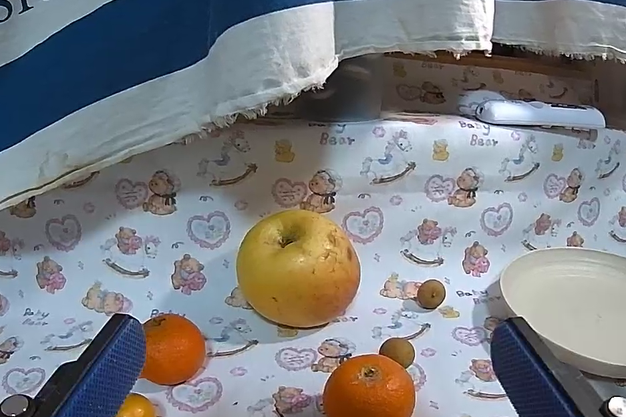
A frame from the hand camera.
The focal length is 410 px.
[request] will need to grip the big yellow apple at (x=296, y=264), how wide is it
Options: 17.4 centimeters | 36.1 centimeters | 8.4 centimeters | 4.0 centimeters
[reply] 8.4 centimeters
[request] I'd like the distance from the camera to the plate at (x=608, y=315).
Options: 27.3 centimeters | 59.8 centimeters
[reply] 27.3 centimeters
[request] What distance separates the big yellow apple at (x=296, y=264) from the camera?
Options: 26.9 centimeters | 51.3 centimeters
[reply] 26.9 centimeters
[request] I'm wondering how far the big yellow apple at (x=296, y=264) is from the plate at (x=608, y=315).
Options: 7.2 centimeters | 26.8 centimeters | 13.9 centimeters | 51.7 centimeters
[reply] 26.8 centimeters
